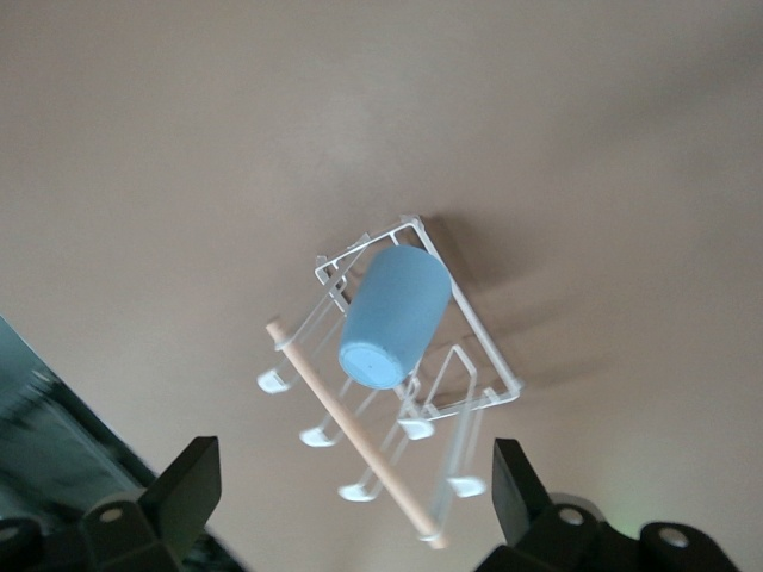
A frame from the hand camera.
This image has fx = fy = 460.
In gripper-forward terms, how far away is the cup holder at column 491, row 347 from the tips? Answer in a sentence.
Only counting the approach direction, the cup holder at column 491, row 347 is forward of the fingertip plane by 319 mm.
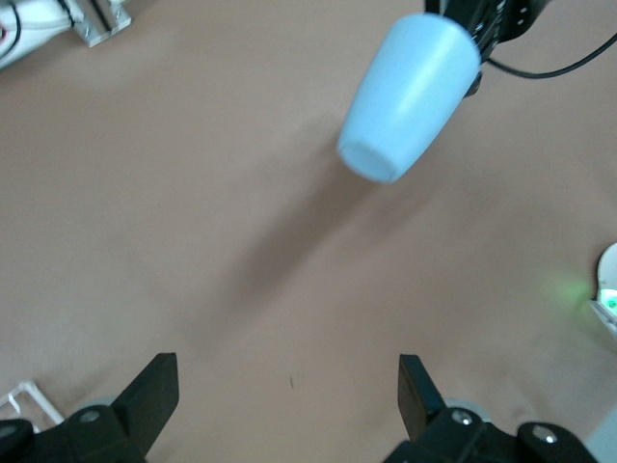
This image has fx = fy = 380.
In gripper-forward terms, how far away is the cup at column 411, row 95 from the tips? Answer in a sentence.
Only counting the approach direction, the cup at column 411, row 95 is forward of the fingertip plane by 188 mm.
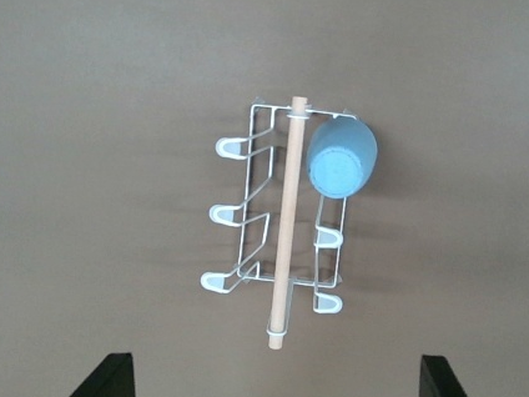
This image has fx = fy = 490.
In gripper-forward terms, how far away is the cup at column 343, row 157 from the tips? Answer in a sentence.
Only counting the approach direction, the cup at column 343, row 157 is forward of the fingertip plane by 304 mm.
